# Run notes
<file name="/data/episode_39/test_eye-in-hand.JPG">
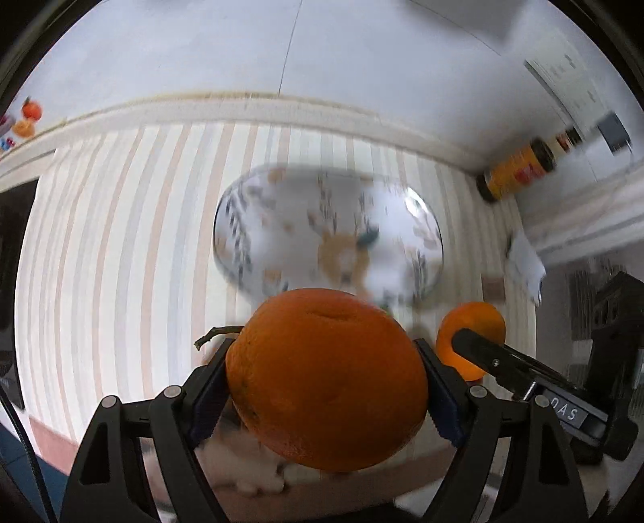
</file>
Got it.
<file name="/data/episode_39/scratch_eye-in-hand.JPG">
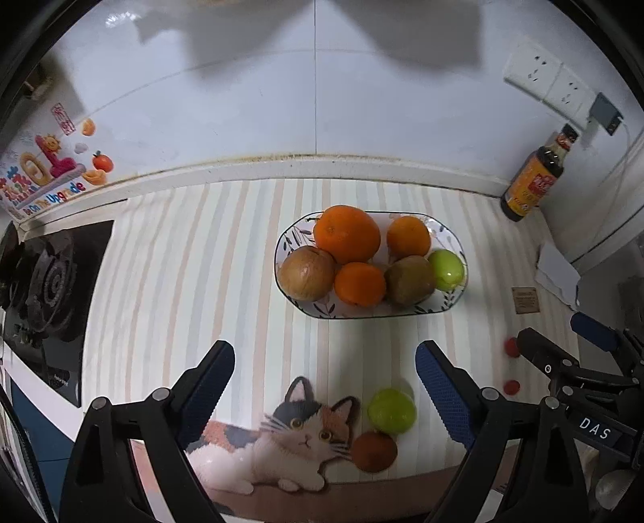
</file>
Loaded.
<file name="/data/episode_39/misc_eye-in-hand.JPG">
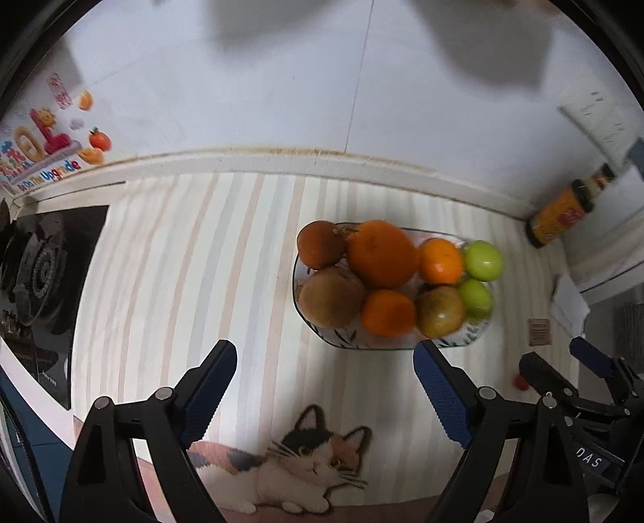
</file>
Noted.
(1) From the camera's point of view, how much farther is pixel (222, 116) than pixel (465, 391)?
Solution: approx. 0.189 m
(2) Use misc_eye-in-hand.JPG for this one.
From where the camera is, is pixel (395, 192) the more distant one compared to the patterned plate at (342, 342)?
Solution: yes
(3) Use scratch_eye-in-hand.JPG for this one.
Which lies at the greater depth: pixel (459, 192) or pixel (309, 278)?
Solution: pixel (459, 192)
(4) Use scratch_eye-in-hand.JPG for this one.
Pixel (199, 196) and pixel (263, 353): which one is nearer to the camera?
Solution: pixel (263, 353)
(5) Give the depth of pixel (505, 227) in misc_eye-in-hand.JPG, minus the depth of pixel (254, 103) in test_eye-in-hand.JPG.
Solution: 0.112 m
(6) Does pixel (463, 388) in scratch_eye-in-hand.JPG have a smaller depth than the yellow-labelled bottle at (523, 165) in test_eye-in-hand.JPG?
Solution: yes
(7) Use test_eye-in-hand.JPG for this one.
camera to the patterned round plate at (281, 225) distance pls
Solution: approx. 0.262 m
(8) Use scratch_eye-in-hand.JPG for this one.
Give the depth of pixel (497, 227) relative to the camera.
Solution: approx. 0.376 m
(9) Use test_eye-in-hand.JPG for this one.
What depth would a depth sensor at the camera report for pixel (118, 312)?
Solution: approx. 0.201 m
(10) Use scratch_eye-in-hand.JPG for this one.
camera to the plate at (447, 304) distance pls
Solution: approx. 0.295 m
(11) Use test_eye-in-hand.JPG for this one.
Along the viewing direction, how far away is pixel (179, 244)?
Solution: approx. 0.235 m
